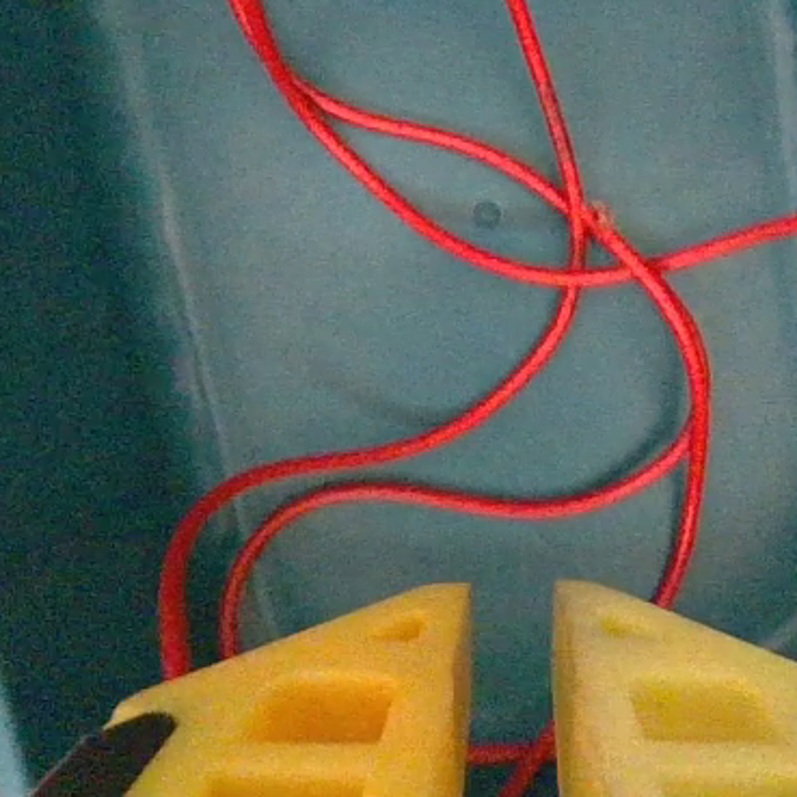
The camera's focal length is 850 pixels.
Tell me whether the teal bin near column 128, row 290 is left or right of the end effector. Left.
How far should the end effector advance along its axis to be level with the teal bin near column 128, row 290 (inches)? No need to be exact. 3 in.
